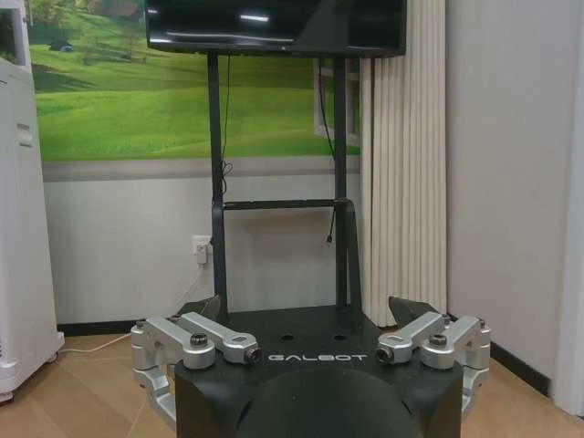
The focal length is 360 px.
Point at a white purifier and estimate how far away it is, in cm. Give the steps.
Pixel: (31, 339)
Edge pixels: (31, 75), (31, 373)
Apparent size = 373 - 75 = 298 px
Real size ~ 101.1 cm
Distance from the camera = focal length * real size / apparent size = 360 * 101.1 / 298 = 122.1 cm
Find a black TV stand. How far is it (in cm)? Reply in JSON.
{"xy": [345, 225], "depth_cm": 155.0}
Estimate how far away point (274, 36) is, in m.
1.30
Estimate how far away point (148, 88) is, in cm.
150.7
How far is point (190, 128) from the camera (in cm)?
154.5
